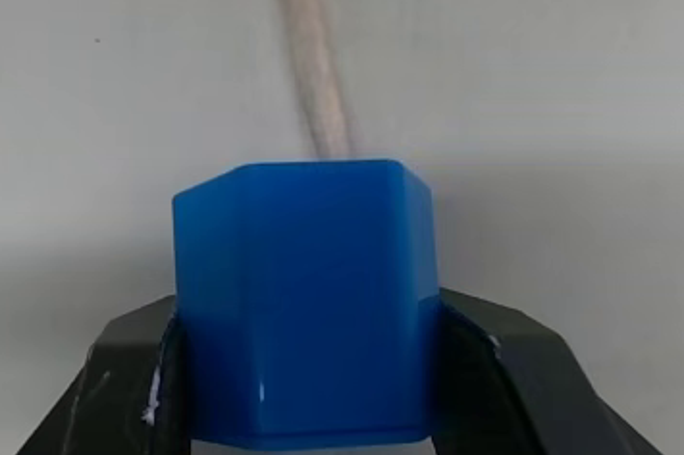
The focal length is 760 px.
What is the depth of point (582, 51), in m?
0.103
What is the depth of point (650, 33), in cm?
10.3
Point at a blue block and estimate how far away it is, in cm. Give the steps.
Position in the image: (303, 301)
Edges: (301, 163), (314, 448)
Apparent size = sqrt((314 - 301)^2 + (448 - 163)^2) = 285 px
Physical size ≈ 3.0 cm
Distance from the camera = focal length * physical size / apparent size = 760 * 3.0 / 285 = 8.0 cm
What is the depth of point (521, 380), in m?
0.071
